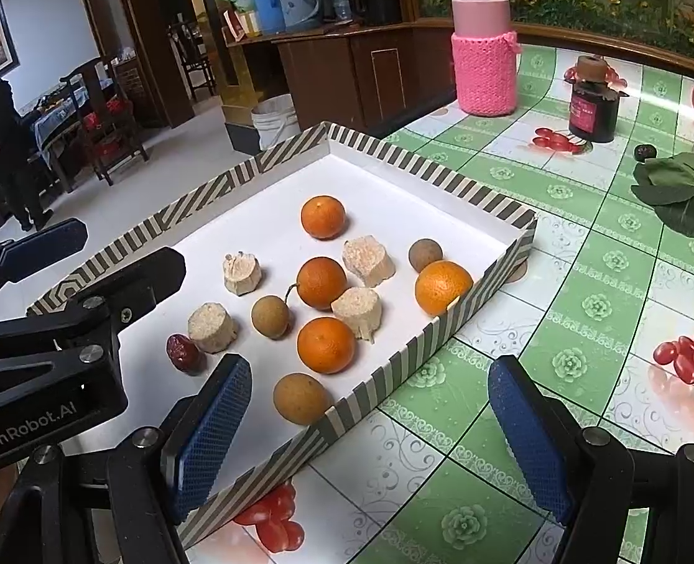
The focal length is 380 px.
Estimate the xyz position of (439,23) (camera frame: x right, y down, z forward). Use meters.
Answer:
(0.310, -0.882, 1.068)

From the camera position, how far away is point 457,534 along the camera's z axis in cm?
13.5

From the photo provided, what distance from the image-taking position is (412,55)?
1.23 meters

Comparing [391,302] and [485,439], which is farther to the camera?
[391,302]

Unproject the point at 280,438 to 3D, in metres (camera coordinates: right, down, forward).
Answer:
(-0.034, 0.079, 0.181)

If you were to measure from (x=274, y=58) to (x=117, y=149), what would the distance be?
5.935ft

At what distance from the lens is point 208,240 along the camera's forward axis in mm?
301

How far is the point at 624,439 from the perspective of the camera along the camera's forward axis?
0.14 meters

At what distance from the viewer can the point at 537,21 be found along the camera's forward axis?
2.871 ft

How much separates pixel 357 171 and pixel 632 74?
40.6 centimetres

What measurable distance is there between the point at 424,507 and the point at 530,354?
10.1 centimetres

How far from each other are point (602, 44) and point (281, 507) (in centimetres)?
120.1

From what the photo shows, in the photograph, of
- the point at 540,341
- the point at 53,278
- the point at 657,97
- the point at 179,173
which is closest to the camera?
the point at 540,341

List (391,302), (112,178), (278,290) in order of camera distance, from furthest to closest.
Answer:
(112,178) → (278,290) → (391,302)

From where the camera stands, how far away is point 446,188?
26.4cm

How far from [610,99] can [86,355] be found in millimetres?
449

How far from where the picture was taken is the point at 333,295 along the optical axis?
8.74 inches

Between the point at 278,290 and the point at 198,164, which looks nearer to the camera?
the point at 278,290

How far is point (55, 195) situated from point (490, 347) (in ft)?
13.09

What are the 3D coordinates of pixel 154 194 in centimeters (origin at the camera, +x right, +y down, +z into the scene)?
(-122.3, -52.9, 215.7)

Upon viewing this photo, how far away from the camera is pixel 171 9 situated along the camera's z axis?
10.457 ft

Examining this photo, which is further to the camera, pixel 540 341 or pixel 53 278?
pixel 53 278

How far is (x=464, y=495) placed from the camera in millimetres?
148
